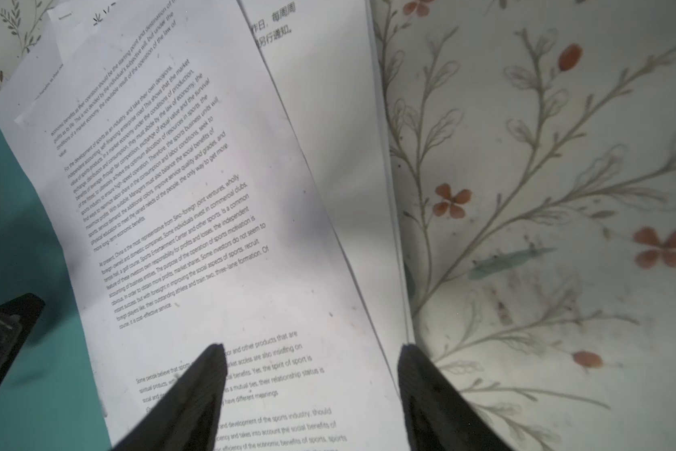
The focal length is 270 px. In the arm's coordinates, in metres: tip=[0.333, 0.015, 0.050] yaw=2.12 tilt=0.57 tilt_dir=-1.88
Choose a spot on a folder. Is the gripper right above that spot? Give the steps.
Folder: at (2, 220)
Going straight down, the gripper lands at: (340, 315)
Error right in the image ≈ -0.323 m
Error up in the image ≈ 0.032 m
Image right, in the arm's axes = (cos(yaw), sin(yaw)) = (cos(2.12), sin(2.12)) = (-0.522, 0.853)
Image up, in the arm's axes = (-sin(yaw), cos(yaw)) = (-0.853, -0.522)
Move = error right × image right + error up × image up = -0.323 × (-0.522, 0.853) + 0.032 × (-0.853, -0.522) = (0.141, -0.292) m
Goal = tip + move = (0.333, 0.015) + (0.141, -0.292) = (0.474, -0.277) m
Length of the move = √(0.141² + (-0.292)²) = 0.324 m
Lined up (within 0.02 m)? 0.324 ≥ 0.02, so no
